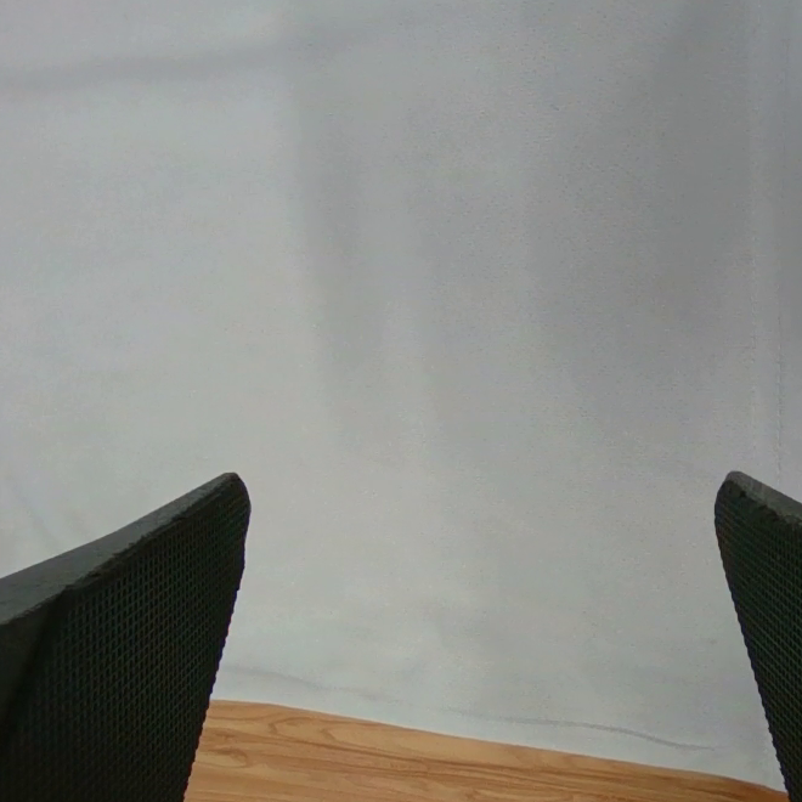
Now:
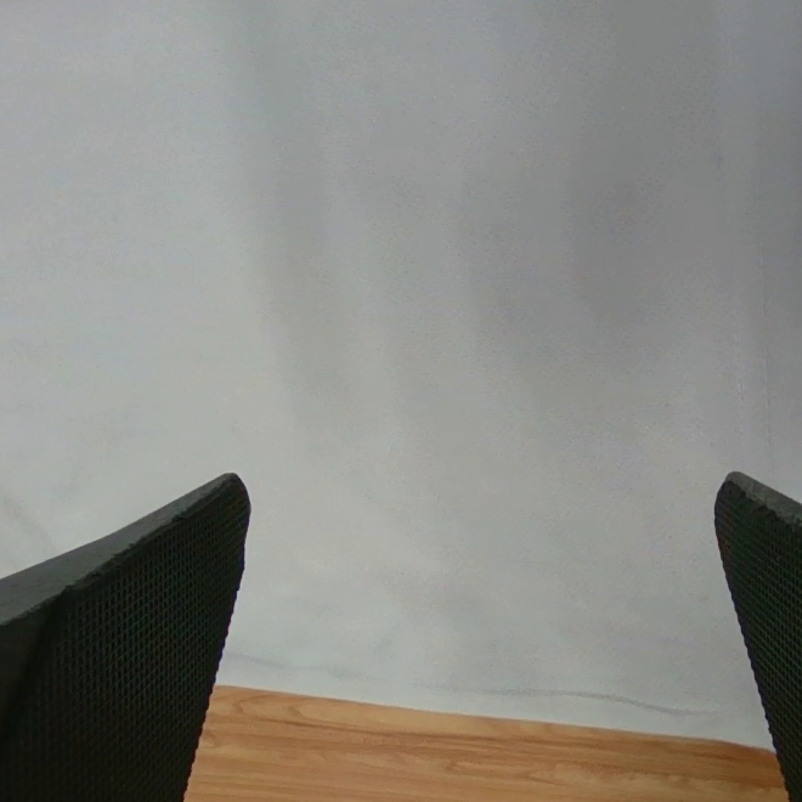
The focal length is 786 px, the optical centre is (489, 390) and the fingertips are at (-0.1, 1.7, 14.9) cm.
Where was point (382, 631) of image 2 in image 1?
[415, 657]
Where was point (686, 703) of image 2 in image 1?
[694, 739]
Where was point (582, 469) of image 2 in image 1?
[608, 516]
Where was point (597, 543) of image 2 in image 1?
[619, 585]
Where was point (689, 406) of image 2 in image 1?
[706, 463]
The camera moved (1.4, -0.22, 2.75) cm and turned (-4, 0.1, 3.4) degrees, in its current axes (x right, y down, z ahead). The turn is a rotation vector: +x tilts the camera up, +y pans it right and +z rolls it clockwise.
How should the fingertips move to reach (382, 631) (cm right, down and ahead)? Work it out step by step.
Same point in image 1: (415, 657)
Lens distortion: small
With the camera's turn undone = (415, 657) rotated by (4, -0.1, -3.4) degrees = (429, 601)
Disparity in x = 429 - 382 = 47 px
Pixels from centre = 429 - 489 = -60 px
Depth = (focal length * move right - pixels from centre * move ahead) / disparity = (786 * 1.4 - (-60) * 2.75) / 47 = (1100.4 - (-165)) / 47 = 1265.4 / 47 = 26.9 cm
Right of the camera = (x - centre x) * depth / focal length = (382 - 489) * 26.9 / 786 = -3.7 cm
Down from the camera = (y - centre y) * depth / focal length = (631 - 390) * 26.9 / 786 = 8.2 cm
Offset = (right, down, depth) - fingertips = (-3.7, 8.2, 26.9) - (-0.1, 1.7, 14.9) = (-3.6, 6.5, 12.0) cm
Is that point where the fingertips would close? no
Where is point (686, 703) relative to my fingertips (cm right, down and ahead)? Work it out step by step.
Same point in image 1: (694, 739)
Lens distortion: small
With the camera's turn undone = (694, 739) rotated by (4, -0.1, -3.4) degrees = (705, 663)
Disparity in y = 663 - 703 = -40 px
Pixels from centre = 663 - 390 = 273 px
Depth = (focal length * move down - pixels from centre * move ahead) / disparity = (786 * (-0.22) - 273 * 2.75) / (-40) = (-172.92 - 750.75) / (-40) = -923.67 / (-40) = 23.1 cm
Right of the camera = (x - centre x) * depth / focal length = (686 - 489) * 23.1 / 786 = 5.8 cm
Down from the camera = (y - centre y) * depth / focal length = (703 - 390) * 23.1 / 786 = 9.2 cm
Offset = (right, down, depth) - fingertips = (5.8, 9.2, 23.1) - (-0.1, 1.7, 14.9) = (5.9, 7.5, 8.2) cm
Is that point where the fingertips would close? no
